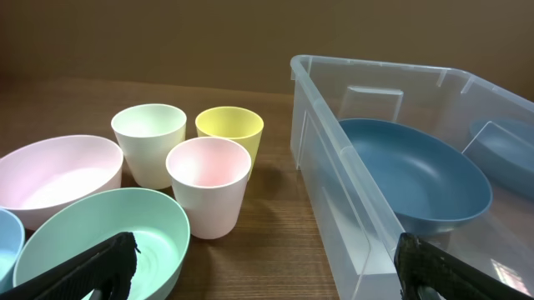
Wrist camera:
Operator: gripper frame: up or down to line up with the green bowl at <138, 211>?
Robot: down
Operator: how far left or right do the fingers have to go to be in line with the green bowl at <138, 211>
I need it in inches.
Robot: 4.9 inches to the left
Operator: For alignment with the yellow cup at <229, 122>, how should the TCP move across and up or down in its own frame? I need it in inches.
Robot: 1.9 inches to the left, 1.8 inches down
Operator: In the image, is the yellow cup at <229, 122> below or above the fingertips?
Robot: above
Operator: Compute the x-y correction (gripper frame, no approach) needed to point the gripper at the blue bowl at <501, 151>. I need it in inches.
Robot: 11.7 inches to the right, 3.1 inches down
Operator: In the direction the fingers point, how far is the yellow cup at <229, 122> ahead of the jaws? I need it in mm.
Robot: 251 millimeters
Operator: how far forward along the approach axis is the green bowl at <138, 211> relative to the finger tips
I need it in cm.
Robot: 13.8 centimeters
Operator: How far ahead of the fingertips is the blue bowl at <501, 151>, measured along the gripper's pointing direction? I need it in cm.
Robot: 23.5 centimeters
